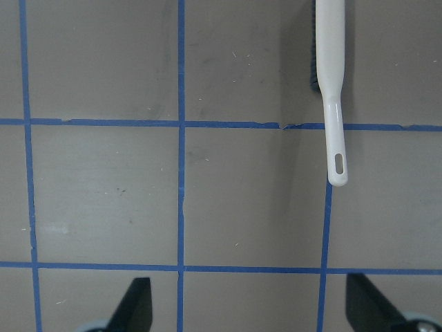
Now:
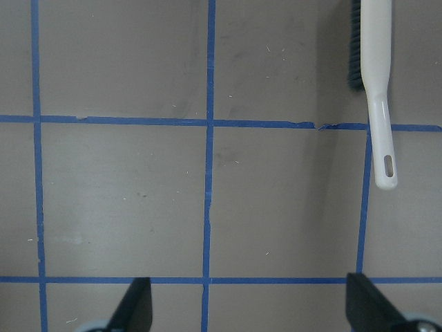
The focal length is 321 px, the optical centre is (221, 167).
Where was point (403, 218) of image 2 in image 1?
[366, 213]
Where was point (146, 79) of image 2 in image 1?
[123, 85]
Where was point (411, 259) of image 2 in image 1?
[375, 251]
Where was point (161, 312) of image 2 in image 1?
hidden
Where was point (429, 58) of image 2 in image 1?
[389, 60]
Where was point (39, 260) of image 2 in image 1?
[32, 247]
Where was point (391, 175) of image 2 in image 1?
[341, 172]
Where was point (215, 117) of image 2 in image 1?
[186, 119]
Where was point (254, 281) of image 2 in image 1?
[225, 270]
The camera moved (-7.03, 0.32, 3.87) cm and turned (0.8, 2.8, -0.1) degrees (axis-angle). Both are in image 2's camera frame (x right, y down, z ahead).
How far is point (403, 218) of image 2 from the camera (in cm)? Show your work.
Same point in image 1: (366, 213)
Lens distortion: small
Corrected for the turn = (366, 213) rotated by (-0.8, -2.8, 0.1) degrees = (348, 217)
Disparity in x = 348 - 403 = -55 px
Pixels from centre = 348 - 221 = 127 px
Depth = (focal length × move right - pixels from centre × move ahead) / disparity = (321 × (-7.03) - 127 × 3.87) / (-55) = (-2256.63 - 491.49) / (-55) = -2748.12 / (-55) = 50.0 cm
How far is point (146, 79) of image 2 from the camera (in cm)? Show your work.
Same point in image 1: (123, 85)
Lens distortion: small
Corrected for the turn = (123, 85) rotated by (-0.8, -2.8, 0.1) degrees = (106, 88)
Disparity in x = 106 - 146 = -40 px
Pixels from centre = 106 - 221 = -115 px
Depth = (focal length × move right - pixels from centre × move ahead) / disparity = (321 × (-7.03) - (-115) × 3.87) / (-40) = (-2256.63 - (-445.05)) / (-40) = -1811.58 / (-40) = 45.3 cm
